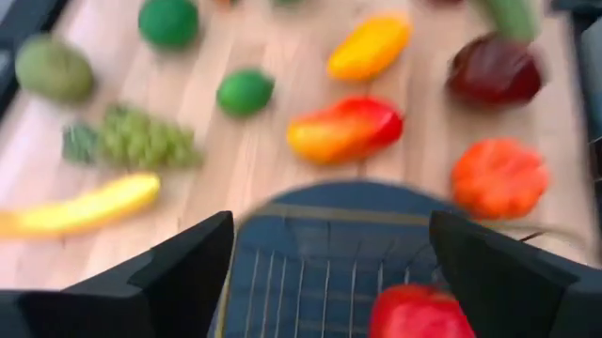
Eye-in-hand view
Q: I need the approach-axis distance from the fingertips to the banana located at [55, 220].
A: Around 18.8 cm.
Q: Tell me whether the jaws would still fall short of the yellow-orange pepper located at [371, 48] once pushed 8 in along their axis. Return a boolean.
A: True
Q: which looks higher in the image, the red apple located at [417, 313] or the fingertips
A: The fingertips.
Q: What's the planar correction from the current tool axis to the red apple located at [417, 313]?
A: Right by 7.1 cm, down by 11.3 cm.
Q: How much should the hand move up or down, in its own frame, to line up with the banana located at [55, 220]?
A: Down by 10.3 cm.
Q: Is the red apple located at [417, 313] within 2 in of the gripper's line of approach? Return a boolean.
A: False
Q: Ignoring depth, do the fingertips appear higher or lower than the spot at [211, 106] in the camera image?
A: Lower.
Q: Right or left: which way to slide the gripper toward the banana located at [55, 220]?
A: Left.
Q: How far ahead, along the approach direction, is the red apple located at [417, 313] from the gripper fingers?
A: Around 7.3 cm.
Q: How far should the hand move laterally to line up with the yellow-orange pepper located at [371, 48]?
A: Right by 6.3 cm.
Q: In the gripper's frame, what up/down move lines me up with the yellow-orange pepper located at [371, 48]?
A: Up by 7.0 cm.
